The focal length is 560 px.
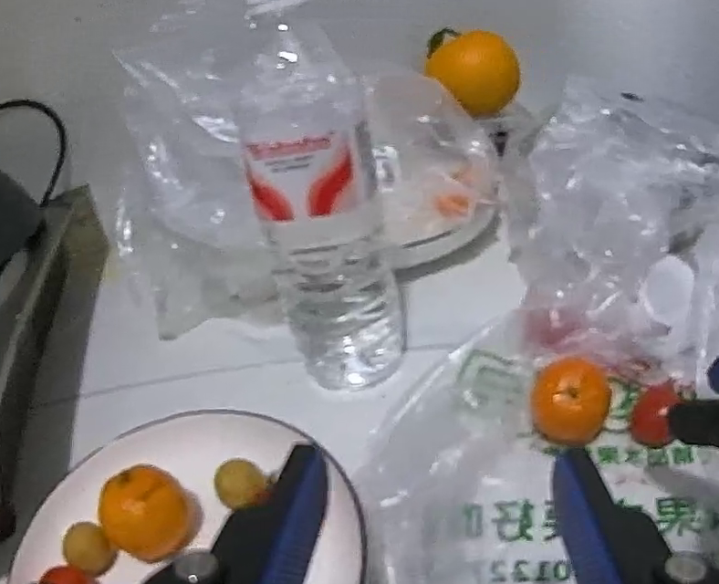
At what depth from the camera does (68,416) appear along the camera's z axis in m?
0.353

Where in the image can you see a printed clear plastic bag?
[493,536]

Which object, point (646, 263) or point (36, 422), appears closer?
point (646, 263)

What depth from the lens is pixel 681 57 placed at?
663mm

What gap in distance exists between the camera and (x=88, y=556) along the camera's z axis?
0.222 metres

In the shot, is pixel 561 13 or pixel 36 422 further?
pixel 561 13

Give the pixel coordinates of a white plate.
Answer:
[339,508]

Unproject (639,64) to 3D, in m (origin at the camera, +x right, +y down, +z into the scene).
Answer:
(0.375, -0.323, 0.656)

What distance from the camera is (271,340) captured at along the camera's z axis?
382 mm

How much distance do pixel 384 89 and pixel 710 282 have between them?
25.0 centimetres

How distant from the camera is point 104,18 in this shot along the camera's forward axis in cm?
49.2

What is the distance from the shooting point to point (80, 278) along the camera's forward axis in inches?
21.34

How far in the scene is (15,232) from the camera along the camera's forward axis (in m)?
0.399

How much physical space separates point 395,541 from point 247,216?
20.2cm

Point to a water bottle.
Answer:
(315, 207)

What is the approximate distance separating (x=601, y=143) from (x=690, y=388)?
0.138 meters

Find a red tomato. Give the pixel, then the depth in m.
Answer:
[653, 412], 0.235 m

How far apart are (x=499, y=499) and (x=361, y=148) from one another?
17.8 centimetres

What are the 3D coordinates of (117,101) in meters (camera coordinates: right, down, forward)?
(-0.265, -0.204, 0.538)

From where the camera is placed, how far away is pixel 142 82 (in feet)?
1.016

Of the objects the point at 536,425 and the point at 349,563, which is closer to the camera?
the point at 349,563
